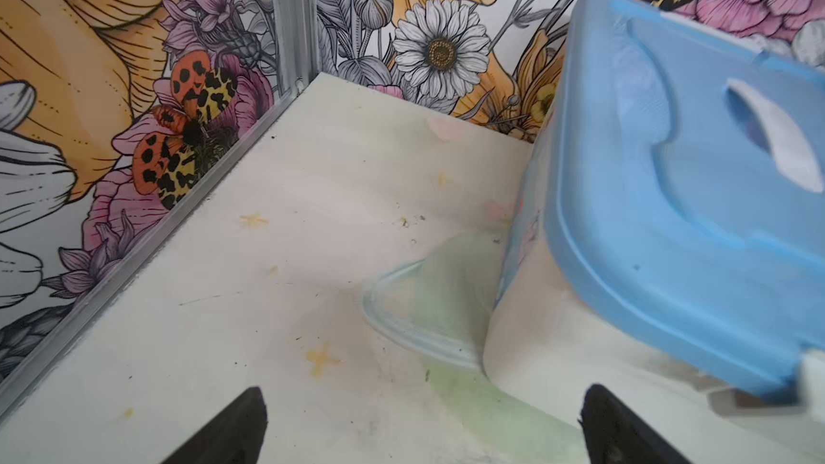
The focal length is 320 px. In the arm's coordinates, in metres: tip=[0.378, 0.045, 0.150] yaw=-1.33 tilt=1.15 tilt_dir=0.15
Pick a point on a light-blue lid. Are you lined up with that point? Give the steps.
Light-blue lid: at (699, 195)
Going straight down, the gripper lands at: (385, 455)
Offset right in the image ≈ 0.106 m
Offset up in the image ≈ 0.070 m
Image right, in the arm's axes = (cos(yaw), sin(yaw)) = (cos(-1.33), sin(-1.33)) = (0.238, -0.971)
Image up, in the arm's axes = (-sin(yaw), cos(yaw)) = (0.971, 0.238)
Move = offset right × image right + offset up × image up = 0.106 × (0.238, -0.971) + 0.070 × (0.971, 0.238) = (0.093, -0.086) m
Goal = tip + move = (0.378, 0.045) + (0.093, -0.086) = (0.471, -0.041) m
Distance to move = √(0.093² + (-0.086)²) = 0.127 m
Lined up (within 0.02 m)? 0.127 ≥ 0.02, so no
